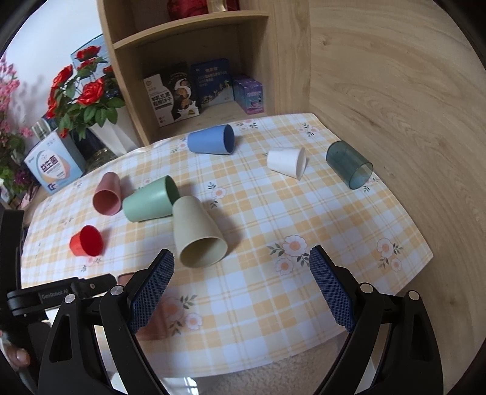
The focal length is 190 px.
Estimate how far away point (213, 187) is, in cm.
38.7
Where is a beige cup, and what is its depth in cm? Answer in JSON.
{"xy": [201, 246], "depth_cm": 28.9}
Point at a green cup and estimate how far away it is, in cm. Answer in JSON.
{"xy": [152, 202], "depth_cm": 30.5}
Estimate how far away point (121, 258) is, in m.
0.297
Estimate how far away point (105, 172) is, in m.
0.491
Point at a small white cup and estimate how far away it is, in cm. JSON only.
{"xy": [285, 161], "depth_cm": 34.5}
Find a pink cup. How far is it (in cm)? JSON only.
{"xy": [107, 199], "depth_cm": 37.9}
